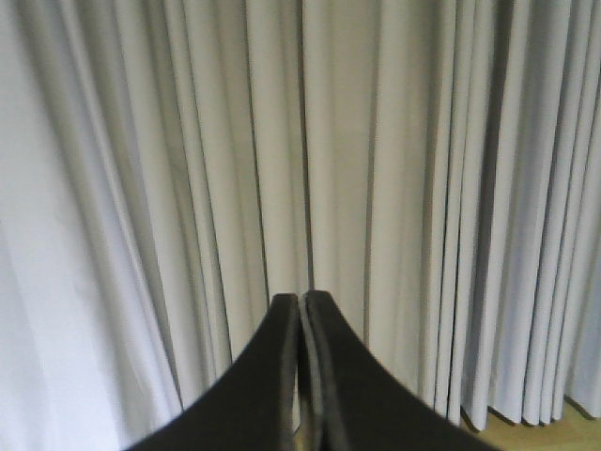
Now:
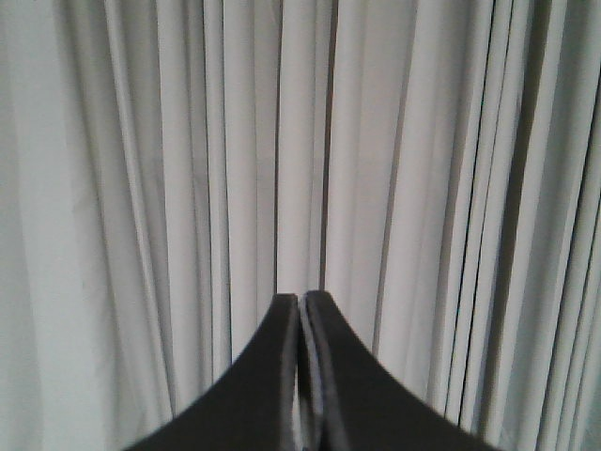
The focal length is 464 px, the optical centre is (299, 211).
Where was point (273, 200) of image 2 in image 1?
[255, 182]
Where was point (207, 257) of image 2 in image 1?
[194, 244]
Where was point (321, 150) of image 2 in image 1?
[298, 129]
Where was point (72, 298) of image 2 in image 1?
[65, 298]
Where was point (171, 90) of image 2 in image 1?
[139, 82]
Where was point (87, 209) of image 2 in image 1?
[68, 210]
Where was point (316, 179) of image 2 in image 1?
[296, 158]
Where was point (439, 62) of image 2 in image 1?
[409, 30]
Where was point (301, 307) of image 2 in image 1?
on the gripper
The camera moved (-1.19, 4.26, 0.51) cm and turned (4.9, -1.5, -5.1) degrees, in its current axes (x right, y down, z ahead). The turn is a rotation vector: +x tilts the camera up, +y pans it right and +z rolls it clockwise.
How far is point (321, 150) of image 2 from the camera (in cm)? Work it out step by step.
Match in image 1: (298, 129)
Lens distortion: small
Corrected for the turn = (298, 129) rotated by (-4.9, 1.5, 5.1) degrees = (316, 170)
Parallax in y = 170 − 150 = 20 px
Pixels from centre = 170 − 211 = -41 px
Depth = (focal length × move down − pixels from centre × move ahead) ÷ parallax = (464 × 4.26 − (-41) × 0.51) ÷ 20 = (1976.64 − (-20.91)) ÷ 20 = 1997.55 ÷ 20 = 99.9 cm
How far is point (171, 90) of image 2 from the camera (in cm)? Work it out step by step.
Match in image 1: (139, 82)
Lens distortion: small
Corrected for the turn = (139, 82) rotated by (-4.9, 1.5, 5.1) degrees = (166, 112)
Parallax in y = 112 − 90 = 22 px
Pixels from centre = 112 − 211 = -99 px
Depth = (focal length × move down − pixels from centre × move ahead) ÷ parallax = (464 × 4.26 − (-99) × 0.51) ÷ 22 = (1976.64 − (-50.49)) ÷ 22 = 2027.13 ÷ 22 = 92.1 cm
